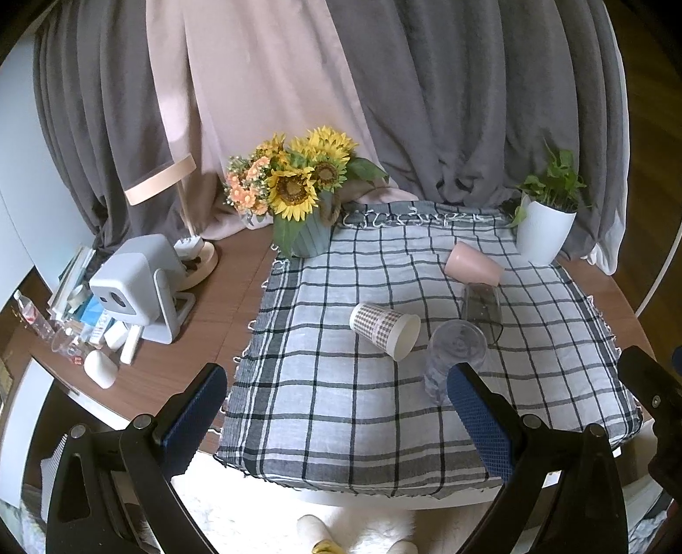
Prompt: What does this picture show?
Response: A robot gripper reaches toward a wooden table with several cups on a checked cloth, along with flowers, a potted plant, a lamp and a small white device, in front of grey and pink curtains.

Prompt: Let me know whether the white plant pot at (542, 231) is farther from the camera than 30 cm.
Response: Yes

Prompt: how far away is pixel (452, 478) from the camera in this shot
No need to be exact.
Response: 25 cm

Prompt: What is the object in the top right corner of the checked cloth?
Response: A green plant in a white pot

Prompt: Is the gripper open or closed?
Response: It is open.

